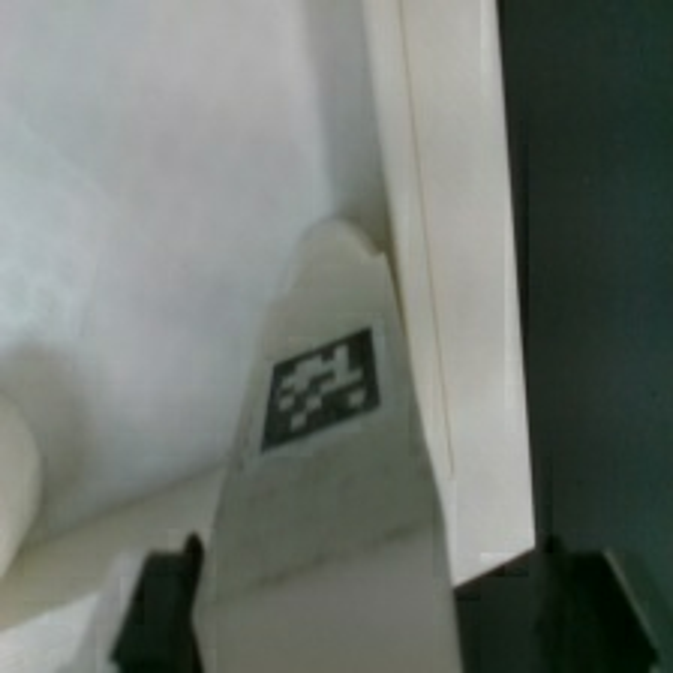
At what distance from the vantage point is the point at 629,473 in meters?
0.166

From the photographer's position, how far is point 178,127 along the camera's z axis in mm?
135

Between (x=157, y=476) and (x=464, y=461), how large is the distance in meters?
0.098

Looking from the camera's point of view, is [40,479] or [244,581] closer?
[244,581]

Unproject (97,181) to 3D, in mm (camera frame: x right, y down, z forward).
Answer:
(-70, -24, 138)

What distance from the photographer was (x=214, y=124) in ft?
0.445

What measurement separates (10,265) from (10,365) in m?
0.018

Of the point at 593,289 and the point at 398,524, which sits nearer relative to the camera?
the point at 398,524

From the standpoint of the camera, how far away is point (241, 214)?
141 mm

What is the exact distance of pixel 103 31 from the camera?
13.0 cm

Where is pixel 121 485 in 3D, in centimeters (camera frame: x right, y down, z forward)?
(-7.3, 2.9, 15.7)

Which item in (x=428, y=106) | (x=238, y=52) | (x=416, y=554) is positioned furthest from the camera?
(x=238, y=52)

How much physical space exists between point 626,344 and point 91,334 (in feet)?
0.559

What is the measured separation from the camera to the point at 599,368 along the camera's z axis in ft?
0.515

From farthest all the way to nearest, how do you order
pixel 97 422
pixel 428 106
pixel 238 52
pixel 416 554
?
pixel 97 422 > pixel 238 52 > pixel 428 106 > pixel 416 554

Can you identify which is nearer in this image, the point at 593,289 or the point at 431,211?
the point at 431,211

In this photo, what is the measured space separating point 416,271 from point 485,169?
0.070 feet

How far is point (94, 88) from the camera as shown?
0.435 feet

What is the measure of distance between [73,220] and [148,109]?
0.099 feet

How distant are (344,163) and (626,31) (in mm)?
84

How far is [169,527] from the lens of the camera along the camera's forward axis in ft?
0.481

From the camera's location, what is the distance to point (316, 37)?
132 millimetres

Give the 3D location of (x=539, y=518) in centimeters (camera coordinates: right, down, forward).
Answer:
(6.9, 3.7, 16.7)
